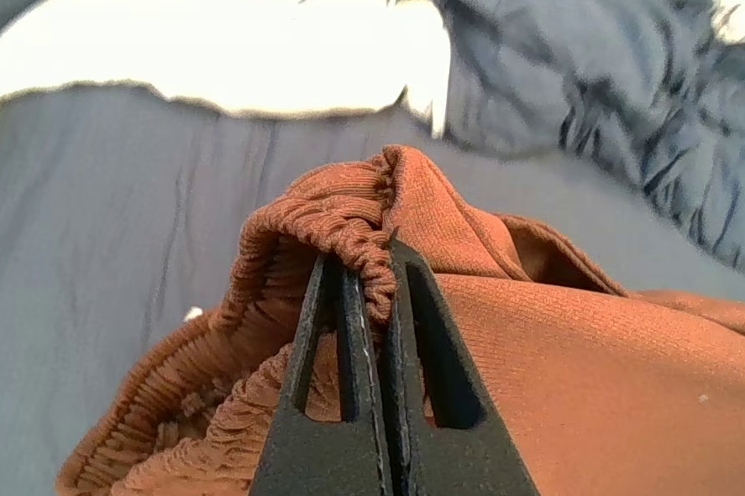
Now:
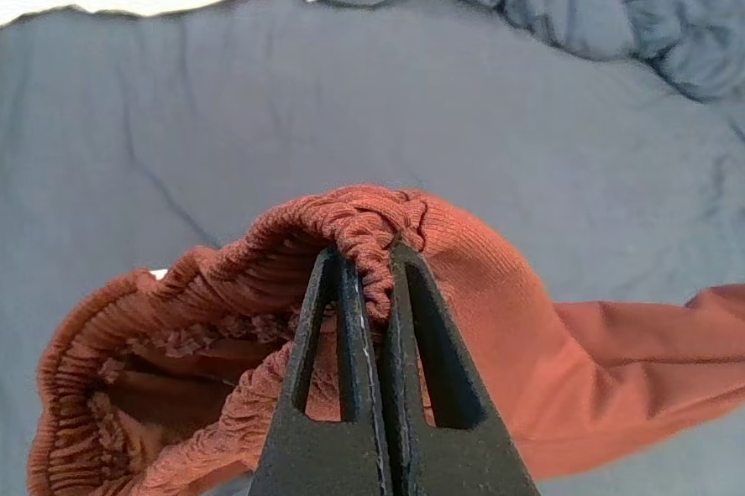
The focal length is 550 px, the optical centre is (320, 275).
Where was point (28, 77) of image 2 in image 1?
[58, 163]
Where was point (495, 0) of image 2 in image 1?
[646, 180]
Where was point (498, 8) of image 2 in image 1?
[646, 189]
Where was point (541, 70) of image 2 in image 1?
[684, 273]
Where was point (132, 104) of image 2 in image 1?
[183, 227]
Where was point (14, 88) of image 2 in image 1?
[34, 173]
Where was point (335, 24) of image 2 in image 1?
[459, 168]
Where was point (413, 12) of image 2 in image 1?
[550, 172]
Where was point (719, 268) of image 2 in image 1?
out of view
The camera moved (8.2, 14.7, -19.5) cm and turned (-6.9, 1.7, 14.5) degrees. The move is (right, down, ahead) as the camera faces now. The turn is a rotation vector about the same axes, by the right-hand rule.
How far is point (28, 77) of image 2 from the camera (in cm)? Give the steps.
In image 1: (58, 163)
Lens distortion: small
Without the rotation = (58, 163) rotated by (6.9, -1.7, -14.5) degrees = (2, 166)
Shift in y = 166 - 77 = 89 px
Pixels from centre = 166 - 275 = -109 px
Depth = (focal length · move down - pixels from centre · move ahead) / shift = (550 · 14.7 - (-109) · (-19.5)) / 89 = (8085 - 2125.5) / 89 = 5959.5 / 89 = 67.0 cm
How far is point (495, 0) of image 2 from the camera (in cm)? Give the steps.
In image 1: (646, 180)
Lens distortion: small
Without the rotation = (646, 180) rotated by (6.9, -1.7, -14.5) degrees = (593, 33)
Shift in x = 593 - 495 = 98 px
Pixels from centre = 593 - 320 = 273 px
Depth = (focal length · move right - pixels from centre · move ahead) / shift = (550 · 8.2 - 273 · (-19.5)) / 98 = (4510 - (-5323.5)) / 98 = 9833.5 / 98 = 100.3 cm
